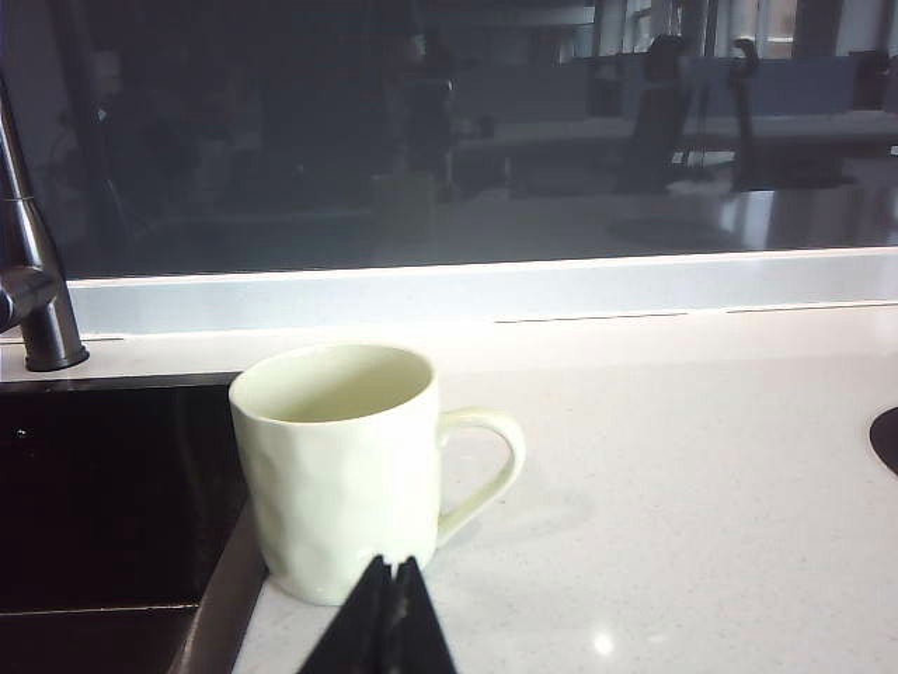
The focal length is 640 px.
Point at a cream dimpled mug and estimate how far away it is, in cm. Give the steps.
Pixel: (337, 471)
Opposite edges: (250, 493), (520, 430)
Size in the image = √((520 − 250)² + (493 − 430)²) = 277 px
Real size ≈ 11.9 cm
Depth = focal length × real size / size in the image = 640 × 11.9 / 277 = 27.5 cm
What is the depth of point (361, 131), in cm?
58.5
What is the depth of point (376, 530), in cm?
27.2
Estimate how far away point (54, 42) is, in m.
0.545
